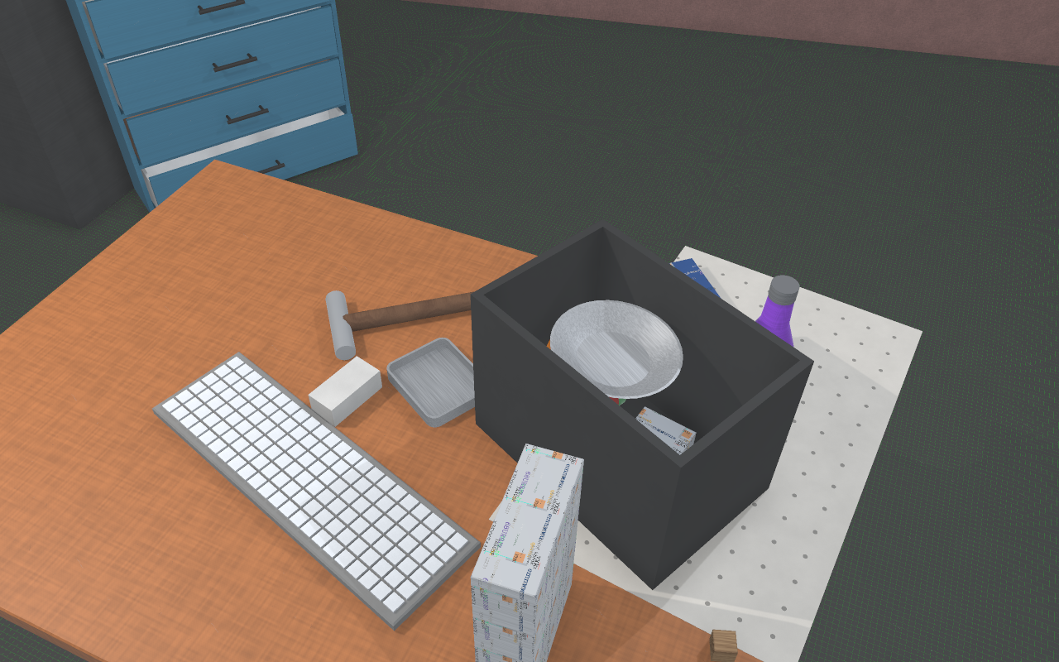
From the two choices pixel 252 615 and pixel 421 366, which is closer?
pixel 252 615

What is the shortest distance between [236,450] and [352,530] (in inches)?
7.29

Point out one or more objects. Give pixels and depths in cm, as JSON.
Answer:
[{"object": "plate", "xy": [618, 347], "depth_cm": 99.3}, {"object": "block", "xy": [723, 645], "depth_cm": 88.2}]

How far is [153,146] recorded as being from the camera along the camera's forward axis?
2290 mm

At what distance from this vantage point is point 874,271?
2316mm

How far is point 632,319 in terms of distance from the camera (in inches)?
39.85

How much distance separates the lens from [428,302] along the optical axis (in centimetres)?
122.2

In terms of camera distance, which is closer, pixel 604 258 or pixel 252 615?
pixel 252 615

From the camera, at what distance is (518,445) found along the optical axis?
103.8 centimetres

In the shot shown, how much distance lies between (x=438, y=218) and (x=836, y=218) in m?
1.11

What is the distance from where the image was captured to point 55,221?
2.40 m

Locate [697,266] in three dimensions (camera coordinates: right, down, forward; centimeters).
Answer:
(24.5, -9.3, 128.9)

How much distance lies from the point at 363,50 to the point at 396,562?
2513mm

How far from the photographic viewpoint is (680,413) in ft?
3.58

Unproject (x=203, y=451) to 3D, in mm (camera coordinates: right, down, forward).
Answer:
(-386, 143, 1051)

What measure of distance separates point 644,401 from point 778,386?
0.29 metres

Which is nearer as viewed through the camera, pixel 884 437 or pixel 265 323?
pixel 265 323

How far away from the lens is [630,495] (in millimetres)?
888
